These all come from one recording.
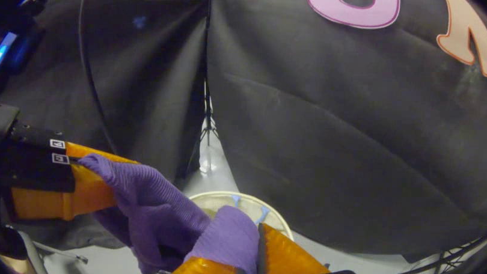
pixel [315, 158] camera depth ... 0.548 m.
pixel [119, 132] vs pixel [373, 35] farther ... Pixel [119, 132].
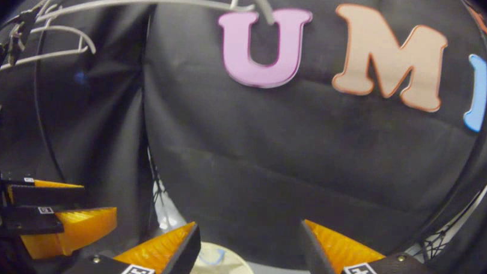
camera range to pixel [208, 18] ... 0.564 m.
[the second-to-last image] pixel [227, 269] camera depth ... 0.077 m.
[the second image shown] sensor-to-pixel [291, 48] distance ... 0.483 m.
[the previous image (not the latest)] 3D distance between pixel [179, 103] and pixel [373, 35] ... 0.647 m.
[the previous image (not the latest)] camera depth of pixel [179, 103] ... 0.649 m.
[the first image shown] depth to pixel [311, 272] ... 0.069 m.
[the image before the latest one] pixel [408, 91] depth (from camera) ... 0.318 m.
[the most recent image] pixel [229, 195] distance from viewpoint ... 0.669 m.
